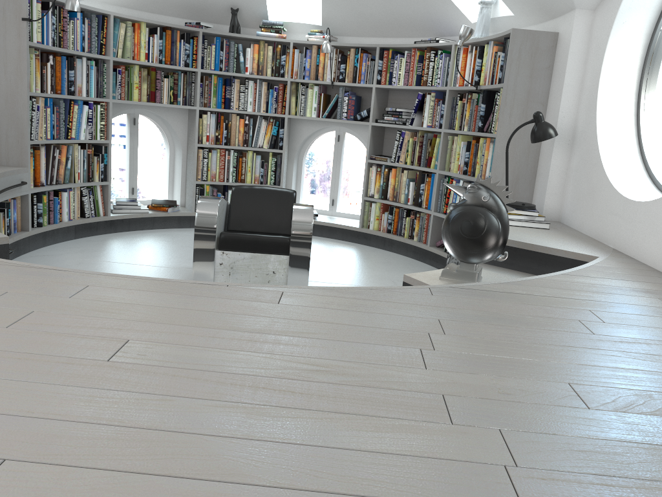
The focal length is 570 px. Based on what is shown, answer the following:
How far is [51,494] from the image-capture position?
2.86ft

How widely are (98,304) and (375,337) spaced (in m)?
0.82

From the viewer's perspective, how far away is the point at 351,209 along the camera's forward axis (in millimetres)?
30351

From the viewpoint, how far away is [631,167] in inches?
141

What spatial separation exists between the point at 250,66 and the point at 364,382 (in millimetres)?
5235

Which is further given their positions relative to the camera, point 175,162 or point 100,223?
point 175,162

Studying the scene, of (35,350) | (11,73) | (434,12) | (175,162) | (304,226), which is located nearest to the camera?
(35,350)

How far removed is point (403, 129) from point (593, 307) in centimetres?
415

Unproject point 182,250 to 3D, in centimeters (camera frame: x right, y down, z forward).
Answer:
(-134, 18, 518)

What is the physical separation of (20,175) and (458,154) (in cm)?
365

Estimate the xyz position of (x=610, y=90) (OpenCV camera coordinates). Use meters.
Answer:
(1.83, -0.92, 3.75)

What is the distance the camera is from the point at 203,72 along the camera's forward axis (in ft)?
19.3

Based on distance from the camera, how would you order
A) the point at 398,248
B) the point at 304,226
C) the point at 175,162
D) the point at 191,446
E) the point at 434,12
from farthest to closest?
the point at 175,162, the point at 398,248, the point at 434,12, the point at 304,226, the point at 191,446

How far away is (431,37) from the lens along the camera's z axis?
5754 millimetres

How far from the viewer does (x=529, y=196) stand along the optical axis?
446cm

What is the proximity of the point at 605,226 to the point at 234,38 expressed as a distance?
4.27 metres

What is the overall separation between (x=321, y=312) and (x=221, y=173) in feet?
15.2

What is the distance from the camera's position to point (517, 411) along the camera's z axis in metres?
1.27

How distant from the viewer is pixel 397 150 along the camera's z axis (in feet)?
18.9

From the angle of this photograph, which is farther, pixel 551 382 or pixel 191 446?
pixel 551 382

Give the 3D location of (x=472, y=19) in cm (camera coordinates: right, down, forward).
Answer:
(129, -192, 522)

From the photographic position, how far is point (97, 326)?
5.00 feet

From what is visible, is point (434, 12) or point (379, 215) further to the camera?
point (379, 215)
